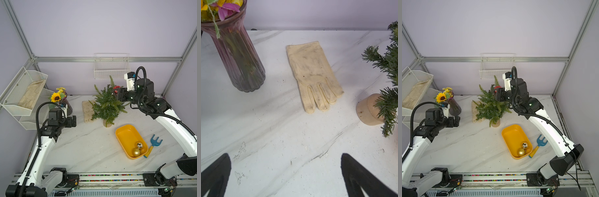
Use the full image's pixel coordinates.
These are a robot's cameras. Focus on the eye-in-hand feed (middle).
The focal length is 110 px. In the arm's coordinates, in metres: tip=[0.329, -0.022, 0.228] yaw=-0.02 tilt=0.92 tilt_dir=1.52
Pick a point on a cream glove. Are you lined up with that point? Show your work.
Cream glove: at (315, 75)
Where the gripper would land, going straight down: (283, 155)
Error right in the picture ≈ 0.102 m
Error up in the picture ≈ 0.227 m
Picture right, in the arm's axes = (cos(yaw), sin(yaw)) = (cos(-0.02), sin(-0.02)) = (1.000, -0.020)
Picture up, in the arm's axes = (-sin(yaw), cos(yaw)) = (0.020, 1.000)
Move = error right × picture right + error up × picture up = 0.102 × (1.000, -0.020) + 0.227 × (0.020, 1.000) = (0.107, 0.225) m
Target = tip + move = (0.329, -0.022) + (0.107, 0.225) = (0.436, 0.203) m
Distance to move = √(0.107² + 0.225²) = 0.249 m
Lined up (within 0.02 m)? 0.249 ≥ 0.02, so no
